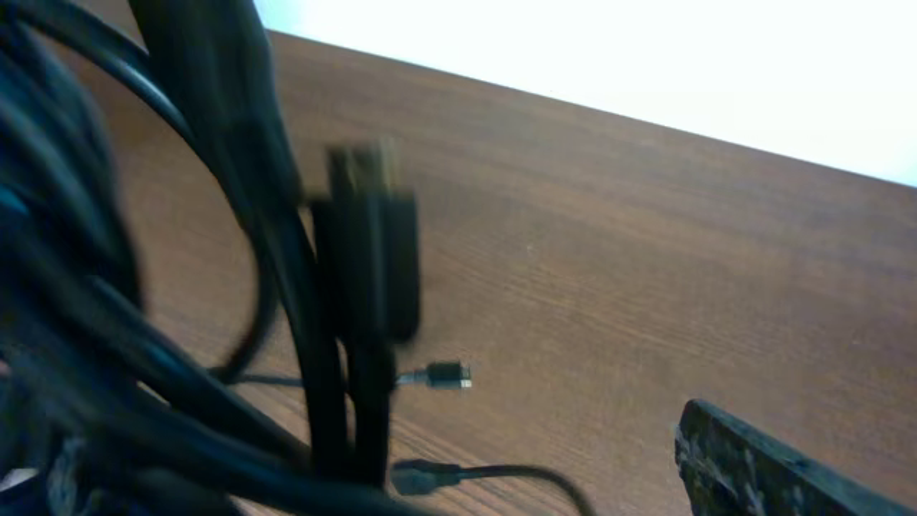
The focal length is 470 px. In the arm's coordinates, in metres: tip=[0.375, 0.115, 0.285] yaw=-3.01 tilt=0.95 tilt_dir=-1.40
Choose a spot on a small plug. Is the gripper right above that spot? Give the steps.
Small plug: pixel (419, 475)
Where the gripper would land: (481, 494)
Offset right in the image ≈ -0.048 m
Offset up in the image ≈ 0.012 m
Image right, in the arm's axes = (cos(yaw), sin(yaw)) = (cos(-3.01), sin(-3.01)) = (-0.991, -0.131)
Image up, in the arm's axes = (-sin(yaw), cos(yaw)) = (0.131, -0.991)
Move = offset right * image right + offset up * image up = -0.048 * (-0.991, -0.131) + 0.012 * (0.131, -0.991) = (0.049, -0.006) m
Target = tip + move = (0.375, 0.115) + (0.049, -0.006) = (0.424, 0.109) m
Distance to move = sqrt(0.049^2 + (-0.006)^2) = 0.049 m
Lined up (within 0.02 m)? 0.049 >= 0.02, so no
